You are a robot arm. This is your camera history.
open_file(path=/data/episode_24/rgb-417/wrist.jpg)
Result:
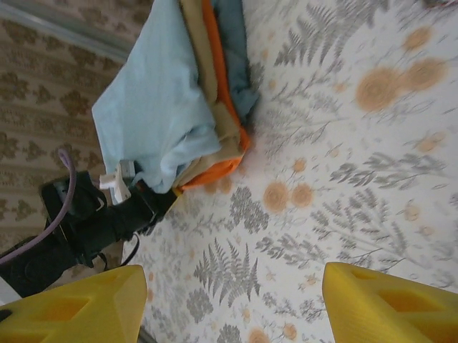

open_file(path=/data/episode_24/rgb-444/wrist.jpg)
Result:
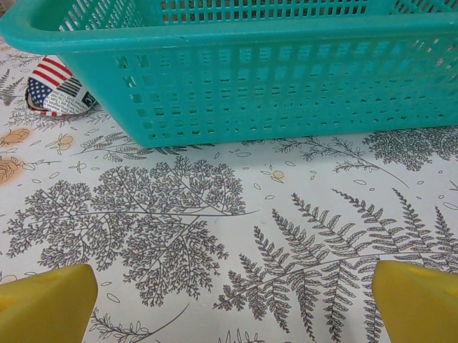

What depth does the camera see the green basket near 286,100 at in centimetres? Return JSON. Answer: {"value_cm": 17.9}
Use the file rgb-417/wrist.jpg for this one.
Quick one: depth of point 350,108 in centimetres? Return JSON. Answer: {"value_cm": 30.9}
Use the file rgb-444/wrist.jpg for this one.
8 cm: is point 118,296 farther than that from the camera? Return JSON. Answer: {"value": true}
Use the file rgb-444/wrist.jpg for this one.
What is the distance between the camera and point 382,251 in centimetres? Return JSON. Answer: {"value_cm": 16.8}
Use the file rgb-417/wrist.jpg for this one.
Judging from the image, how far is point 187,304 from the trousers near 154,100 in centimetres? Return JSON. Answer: {"value_cm": 35.3}
